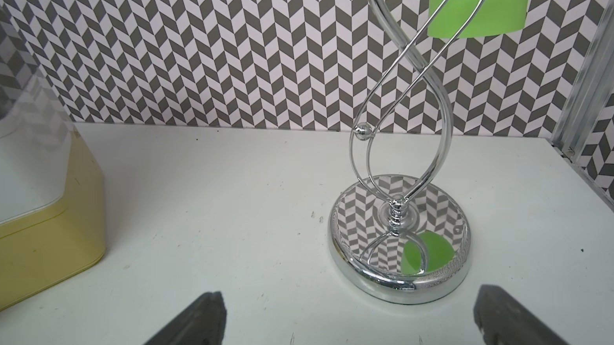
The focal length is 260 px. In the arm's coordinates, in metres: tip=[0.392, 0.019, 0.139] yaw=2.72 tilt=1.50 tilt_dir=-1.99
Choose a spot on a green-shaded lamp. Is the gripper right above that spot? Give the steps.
Green-shaded lamp: at (398, 239)
Spot straight below the gripper: below the image
Error right in the image ≈ 0.065 m
Error up in the image ≈ 0.118 m
Image right, in the arm's axes = (cos(yaw), sin(yaw)) = (cos(2.72), sin(2.72)) = (-0.912, 0.409)
Image up, in the arm's axes = (-sin(yaw), cos(yaw)) = (-0.409, -0.912)
Move = error right × image right + error up × image up = 0.065 × (-0.912, 0.409) + 0.118 × (-0.409, -0.912) = (-0.108, -0.081) m
Goal = tip + move = (0.392, 0.019) + (-0.108, -0.081) = (0.284, -0.062) m
Length of the move = √((-0.108)² + (-0.081)²) = 0.135 m
Lined up (within 0.02 m)? 0.135 ≥ 0.02, so no
